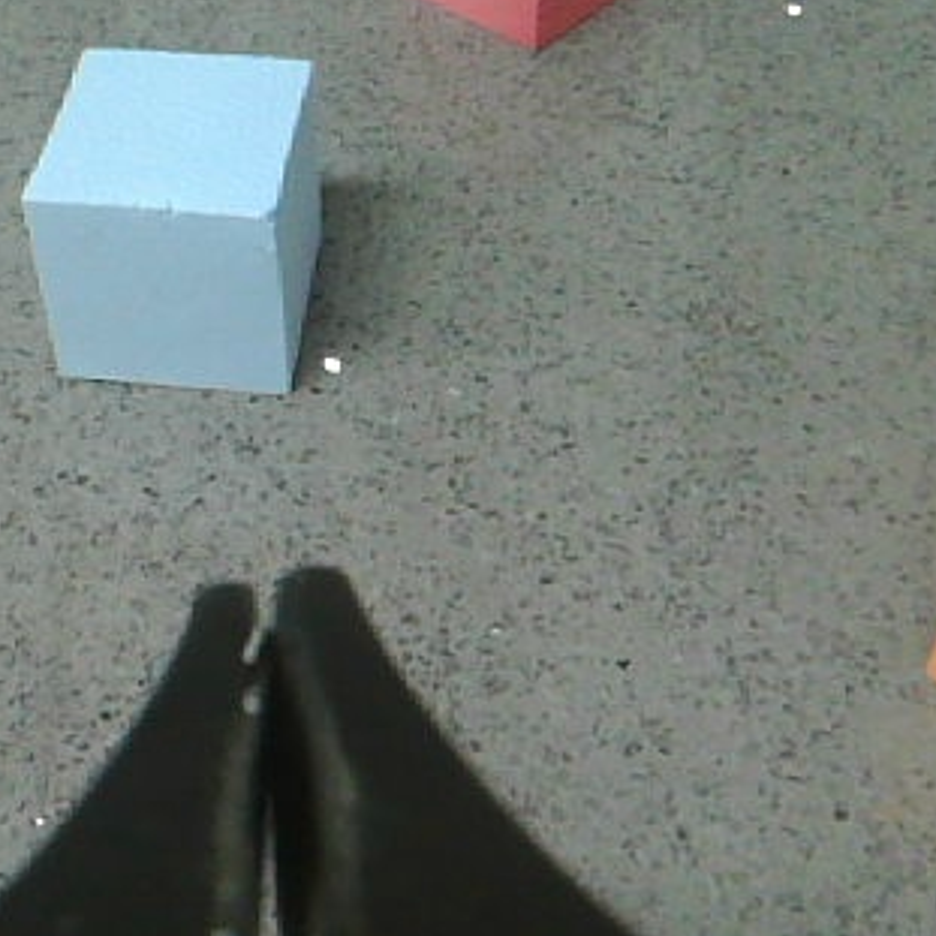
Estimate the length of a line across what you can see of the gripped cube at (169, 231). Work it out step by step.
Physical size ~ 8.2 cm
Edges: (161, 383), (180, 56)
Size in the image = sqrt((180 - 161)**2 + (383 - 56)**2) = 328 px
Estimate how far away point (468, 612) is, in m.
0.32
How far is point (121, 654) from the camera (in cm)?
32.0
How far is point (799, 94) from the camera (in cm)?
43.7
